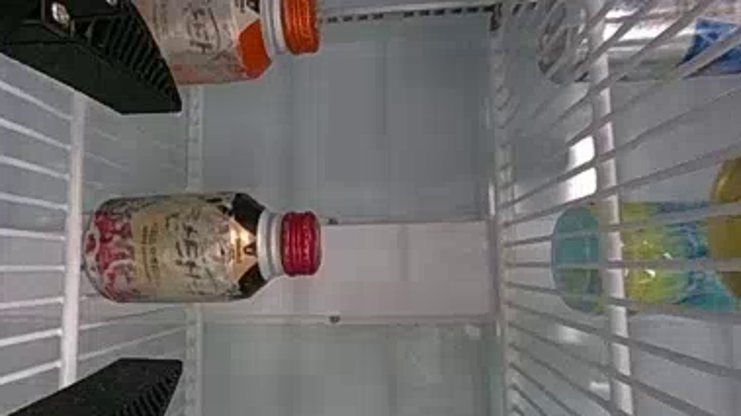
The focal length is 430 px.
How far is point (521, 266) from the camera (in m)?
0.326
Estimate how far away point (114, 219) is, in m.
0.236
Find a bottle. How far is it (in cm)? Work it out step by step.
Pixel: (196, 249)
Edge pixels: (85, 248), (319, 248)
Span in the image = 319 - 85 = 234 px
Real span ≈ 12.9 cm
Depth = focal length · real span / span in the image = 430 · 12.9 / 234 = 23.7 cm
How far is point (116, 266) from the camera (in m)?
0.231
